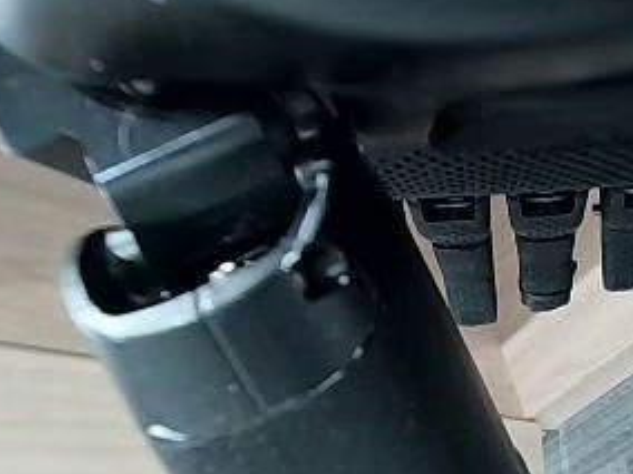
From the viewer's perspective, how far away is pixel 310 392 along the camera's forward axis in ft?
0.174

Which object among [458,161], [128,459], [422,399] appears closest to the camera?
[422,399]

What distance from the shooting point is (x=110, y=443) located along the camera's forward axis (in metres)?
0.500

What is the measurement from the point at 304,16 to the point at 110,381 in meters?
0.506

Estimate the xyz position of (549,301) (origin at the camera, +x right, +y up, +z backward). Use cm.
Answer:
(6.5, -1.7, -18.3)

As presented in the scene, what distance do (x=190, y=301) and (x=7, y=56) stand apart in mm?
26

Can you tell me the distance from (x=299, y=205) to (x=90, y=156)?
1.8cm

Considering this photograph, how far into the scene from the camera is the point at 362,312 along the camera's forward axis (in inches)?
2.11

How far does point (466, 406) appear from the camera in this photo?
56 mm

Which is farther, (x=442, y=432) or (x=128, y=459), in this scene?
(x=128, y=459)

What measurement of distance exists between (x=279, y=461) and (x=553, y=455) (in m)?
0.759

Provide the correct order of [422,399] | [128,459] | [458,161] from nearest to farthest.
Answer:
[422,399]
[458,161]
[128,459]

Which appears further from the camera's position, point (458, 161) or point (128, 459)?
point (128, 459)

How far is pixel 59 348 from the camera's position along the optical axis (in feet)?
1.712

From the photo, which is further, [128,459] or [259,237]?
[128,459]

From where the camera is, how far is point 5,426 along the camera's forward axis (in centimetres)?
47.7

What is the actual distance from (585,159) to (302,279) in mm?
41

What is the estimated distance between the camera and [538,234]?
0.139m

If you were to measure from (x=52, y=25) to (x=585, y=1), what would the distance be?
0.124ft

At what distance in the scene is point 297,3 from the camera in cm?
5.1

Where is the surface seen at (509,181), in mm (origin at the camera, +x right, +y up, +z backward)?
(23, 7, -83)

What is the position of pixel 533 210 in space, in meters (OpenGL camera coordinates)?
(0.040, 0.006, -0.124)

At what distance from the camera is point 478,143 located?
0.070 m
